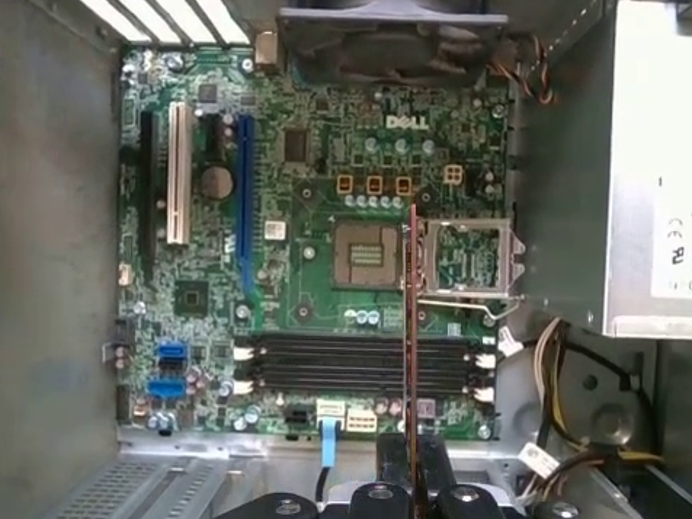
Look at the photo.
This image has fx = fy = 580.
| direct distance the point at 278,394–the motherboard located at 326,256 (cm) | 9 |
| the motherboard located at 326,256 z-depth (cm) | 37 |
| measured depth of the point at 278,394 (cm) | 36 |
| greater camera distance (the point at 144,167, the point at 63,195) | point at 144,167 |
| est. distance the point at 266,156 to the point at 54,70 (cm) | 12 |
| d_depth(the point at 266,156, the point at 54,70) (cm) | 6 |
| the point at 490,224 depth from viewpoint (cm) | 34 |
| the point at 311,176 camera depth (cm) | 36 |
